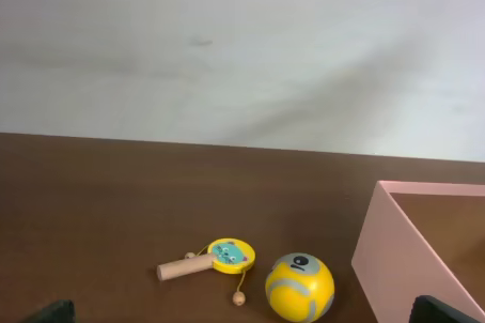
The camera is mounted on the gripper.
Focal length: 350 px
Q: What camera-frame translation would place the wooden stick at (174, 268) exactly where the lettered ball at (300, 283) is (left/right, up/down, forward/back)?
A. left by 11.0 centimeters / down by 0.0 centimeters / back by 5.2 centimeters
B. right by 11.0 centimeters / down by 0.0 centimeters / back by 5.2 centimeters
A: B
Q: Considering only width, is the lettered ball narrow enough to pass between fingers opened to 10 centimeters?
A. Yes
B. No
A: A
